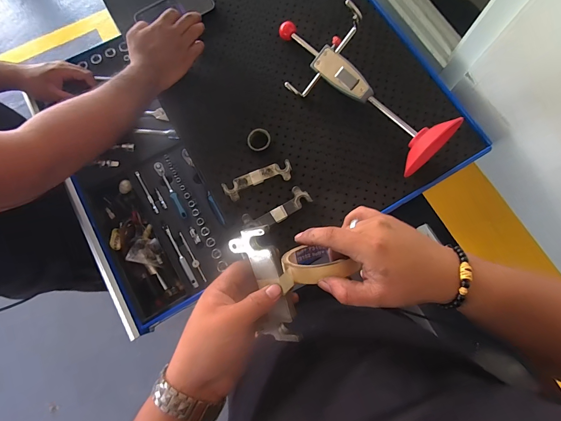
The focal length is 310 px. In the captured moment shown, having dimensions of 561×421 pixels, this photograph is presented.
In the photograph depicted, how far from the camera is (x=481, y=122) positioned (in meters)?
0.588

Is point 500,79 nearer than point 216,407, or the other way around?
point 216,407

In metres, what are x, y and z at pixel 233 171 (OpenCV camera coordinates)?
(-0.082, -0.067, 0.529)

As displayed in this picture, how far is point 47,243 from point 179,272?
0.256m

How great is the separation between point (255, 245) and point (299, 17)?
51.2cm

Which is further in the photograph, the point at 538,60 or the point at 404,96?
the point at 404,96

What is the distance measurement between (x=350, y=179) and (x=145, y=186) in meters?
0.397

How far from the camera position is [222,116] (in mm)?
554

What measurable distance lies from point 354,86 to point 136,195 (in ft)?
1.496

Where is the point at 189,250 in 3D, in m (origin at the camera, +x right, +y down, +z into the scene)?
(-0.173, 0.076, 0.583)

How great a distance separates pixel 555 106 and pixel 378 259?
420 mm

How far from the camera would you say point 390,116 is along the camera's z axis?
1.648 ft

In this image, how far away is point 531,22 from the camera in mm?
436

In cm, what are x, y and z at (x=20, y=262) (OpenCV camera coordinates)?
(-46.8, 9.3, 55.3)

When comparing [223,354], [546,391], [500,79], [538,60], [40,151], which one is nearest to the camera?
[223,354]

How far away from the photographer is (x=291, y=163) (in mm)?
532

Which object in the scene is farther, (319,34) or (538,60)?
(319,34)

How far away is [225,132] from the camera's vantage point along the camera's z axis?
0.548m

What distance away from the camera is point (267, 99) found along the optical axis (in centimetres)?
56.2

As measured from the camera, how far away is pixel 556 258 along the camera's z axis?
22.97 inches

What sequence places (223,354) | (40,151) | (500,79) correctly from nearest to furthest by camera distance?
(223,354) < (40,151) < (500,79)

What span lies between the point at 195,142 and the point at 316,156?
0.701ft

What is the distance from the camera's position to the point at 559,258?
0.578 metres
